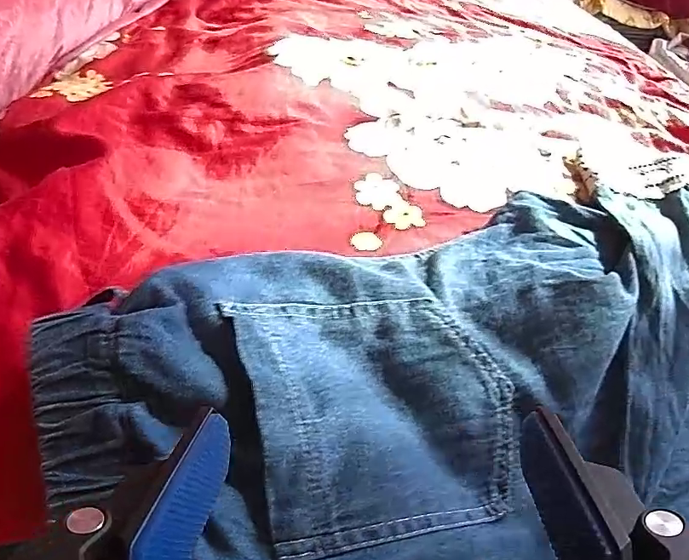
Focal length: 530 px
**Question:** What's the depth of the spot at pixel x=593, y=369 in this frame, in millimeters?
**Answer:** Maybe 222 millimeters.

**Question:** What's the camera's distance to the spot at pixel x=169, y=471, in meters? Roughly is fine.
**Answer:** Looks like 0.09 meters.

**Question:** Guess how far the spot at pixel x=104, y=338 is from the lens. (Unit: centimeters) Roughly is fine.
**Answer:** Maybe 16 centimeters.

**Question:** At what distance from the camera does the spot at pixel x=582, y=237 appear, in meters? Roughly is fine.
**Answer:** The depth is 0.30 meters.

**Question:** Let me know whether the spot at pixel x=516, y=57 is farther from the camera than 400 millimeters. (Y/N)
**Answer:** Y.

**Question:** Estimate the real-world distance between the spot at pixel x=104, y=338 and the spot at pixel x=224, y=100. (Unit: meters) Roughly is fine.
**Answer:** Just about 0.24 meters.

